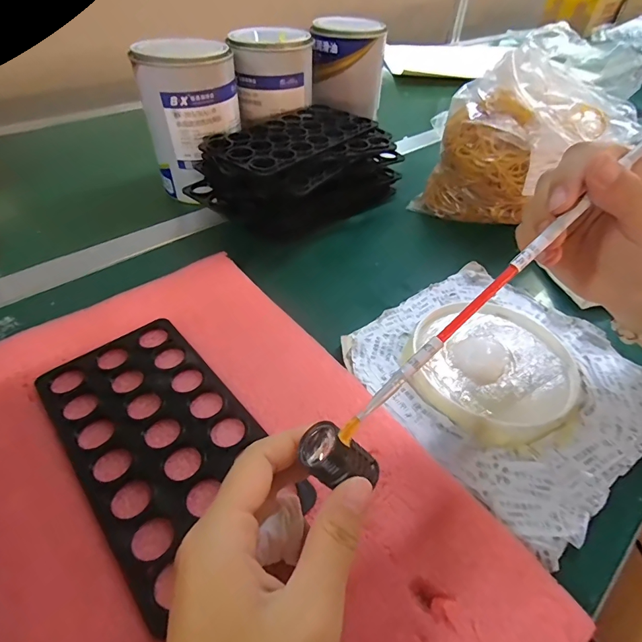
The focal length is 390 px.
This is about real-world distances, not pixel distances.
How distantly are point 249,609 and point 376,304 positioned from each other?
0.881 feet

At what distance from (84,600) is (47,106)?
1.33 meters

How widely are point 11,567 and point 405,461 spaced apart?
0.22 meters

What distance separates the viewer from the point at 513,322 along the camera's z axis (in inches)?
12.87

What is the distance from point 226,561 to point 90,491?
130 mm

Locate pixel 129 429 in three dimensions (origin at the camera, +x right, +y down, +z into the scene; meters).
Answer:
(-0.125, 0.071, 0.251)

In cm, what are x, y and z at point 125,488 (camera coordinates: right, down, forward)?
(-11.4, 9.8, 22.6)

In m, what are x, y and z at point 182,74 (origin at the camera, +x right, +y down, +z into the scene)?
(-0.143, -0.255, 0.399)

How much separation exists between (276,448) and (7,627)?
0.500 ft

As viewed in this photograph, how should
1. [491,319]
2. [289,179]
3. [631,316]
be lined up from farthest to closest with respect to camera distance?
[289,179] > [491,319] > [631,316]

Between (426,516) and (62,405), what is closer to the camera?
(426,516)

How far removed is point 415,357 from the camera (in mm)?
177

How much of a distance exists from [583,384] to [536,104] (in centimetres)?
27.5

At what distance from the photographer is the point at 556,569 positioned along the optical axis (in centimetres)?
21.1

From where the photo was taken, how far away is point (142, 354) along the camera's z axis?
29.2 cm

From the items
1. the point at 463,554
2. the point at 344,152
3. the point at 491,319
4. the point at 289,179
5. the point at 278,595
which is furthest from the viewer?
the point at 344,152

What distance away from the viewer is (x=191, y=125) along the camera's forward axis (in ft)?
1.38

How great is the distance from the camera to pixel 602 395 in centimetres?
29.1

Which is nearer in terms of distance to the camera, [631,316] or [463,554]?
[463,554]

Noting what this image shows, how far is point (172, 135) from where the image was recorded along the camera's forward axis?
0.43m

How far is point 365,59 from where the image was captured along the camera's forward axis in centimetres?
54.3

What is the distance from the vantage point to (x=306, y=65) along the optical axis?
1.549ft
